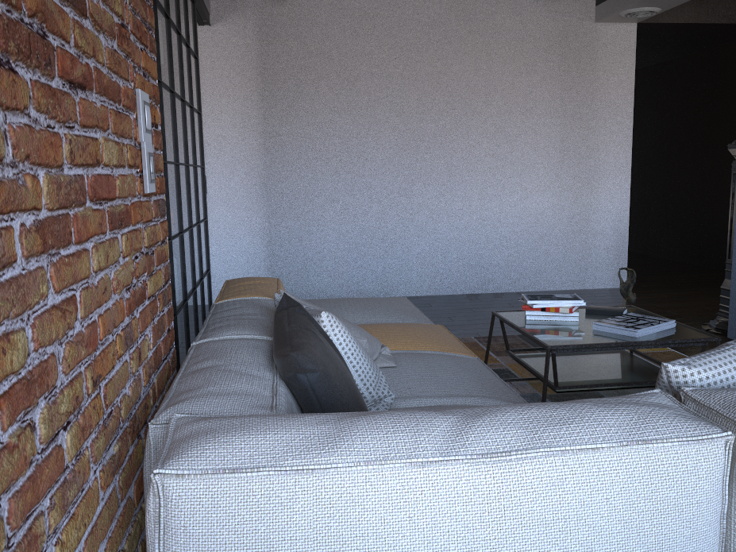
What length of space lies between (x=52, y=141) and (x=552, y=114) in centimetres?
588

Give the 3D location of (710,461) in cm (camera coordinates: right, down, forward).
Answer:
(61, 33, 124)

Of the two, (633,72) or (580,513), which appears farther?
(633,72)

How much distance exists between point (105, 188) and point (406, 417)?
741 mm

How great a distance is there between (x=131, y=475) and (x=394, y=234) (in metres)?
4.98

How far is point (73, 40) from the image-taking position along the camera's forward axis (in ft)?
4.06

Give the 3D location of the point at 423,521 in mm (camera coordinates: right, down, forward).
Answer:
(93, 411, 1171)

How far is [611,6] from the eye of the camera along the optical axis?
6.02 m

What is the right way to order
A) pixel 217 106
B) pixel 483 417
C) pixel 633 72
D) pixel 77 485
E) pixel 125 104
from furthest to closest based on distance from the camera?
pixel 633 72 → pixel 217 106 → pixel 125 104 → pixel 483 417 → pixel 77 485

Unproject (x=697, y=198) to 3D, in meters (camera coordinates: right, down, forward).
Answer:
(3.79, -0.88, 8.11)

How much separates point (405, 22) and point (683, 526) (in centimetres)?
557

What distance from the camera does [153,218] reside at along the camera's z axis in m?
1.94

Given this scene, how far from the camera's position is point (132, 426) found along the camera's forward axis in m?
1.55

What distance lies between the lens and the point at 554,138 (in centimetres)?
644

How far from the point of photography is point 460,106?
6.29 meters

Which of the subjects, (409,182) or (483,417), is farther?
(409,182)

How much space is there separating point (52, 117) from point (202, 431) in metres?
0.57

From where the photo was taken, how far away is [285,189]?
6.20 metres

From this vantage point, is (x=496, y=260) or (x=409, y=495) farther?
(x=496, y=260)

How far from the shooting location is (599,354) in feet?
11.6

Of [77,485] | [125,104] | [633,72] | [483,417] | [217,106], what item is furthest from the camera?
[633,72]

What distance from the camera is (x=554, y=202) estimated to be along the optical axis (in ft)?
21.4

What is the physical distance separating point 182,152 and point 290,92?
7.36 feet
